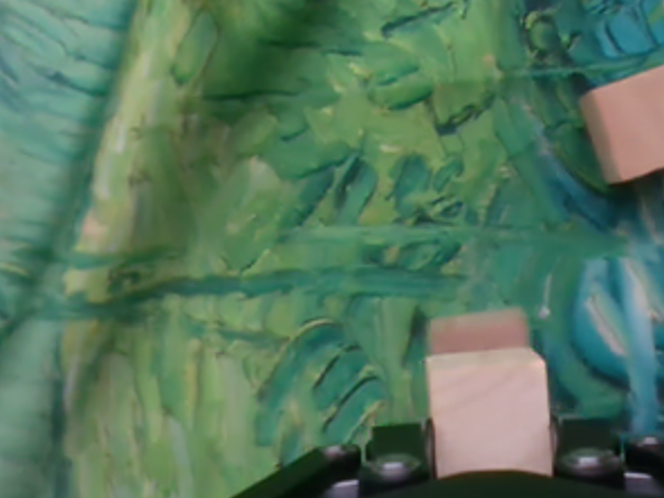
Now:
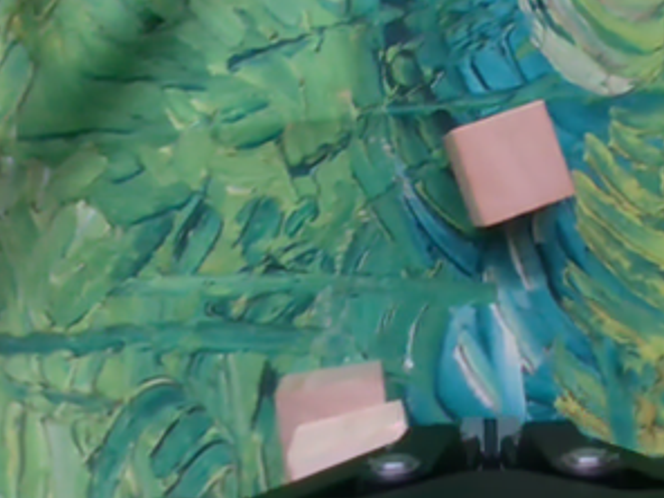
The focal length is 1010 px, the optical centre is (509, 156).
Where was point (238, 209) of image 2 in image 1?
[391, 165]
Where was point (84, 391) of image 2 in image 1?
[254, 329]
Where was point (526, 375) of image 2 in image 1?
[654, 325]
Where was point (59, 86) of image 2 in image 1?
[237, 50]
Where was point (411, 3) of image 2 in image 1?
out of view
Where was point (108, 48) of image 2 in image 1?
[280, 15]
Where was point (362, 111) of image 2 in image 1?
[504, 73]
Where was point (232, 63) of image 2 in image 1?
[385, 30]
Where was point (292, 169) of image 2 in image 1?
[440, 128]
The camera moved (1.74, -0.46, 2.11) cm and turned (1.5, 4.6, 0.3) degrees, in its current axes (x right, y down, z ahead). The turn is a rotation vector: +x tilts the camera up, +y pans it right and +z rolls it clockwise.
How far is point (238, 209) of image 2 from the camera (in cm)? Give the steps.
In image 1: (391, 165)
Lens distortion: small
With the camera's turn undone = (391, 165) rotated by (-1.5, -4.6, -0.3) degrees = (308, 193)
Disparity in x = 308 - 238 = 70 px
Pixels from centre = 308 - 509 = -201 px
Depth = (focal length * move right - pixels from centre * move ahead) / disparity = (1010 * 1.74 - (-201) * 2.11) / 70 = (1757.4 - (-424.11)) / 70 = 2181.51 / 70 = 31.2 cm
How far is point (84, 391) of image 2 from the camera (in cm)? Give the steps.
In image 1: (254, 329)
Lens distortion: small
With the camera's turn undone = (254, 329) rotated by (-1.5, -4.6, -0.3) degrees = (165, 362)
Disparity in x = 165 - 84 = 81 px
Pixels from centre = 165 - 509 = -344 px
Depth = (focal length * move right - pixels from centre * move ahead) / disparity = (1010 * 1.74 - (-344) * 2.11) / 81 = (1757.4 - (-725.84)) / 81 = 2483.24 / 81 = 30.7 cm
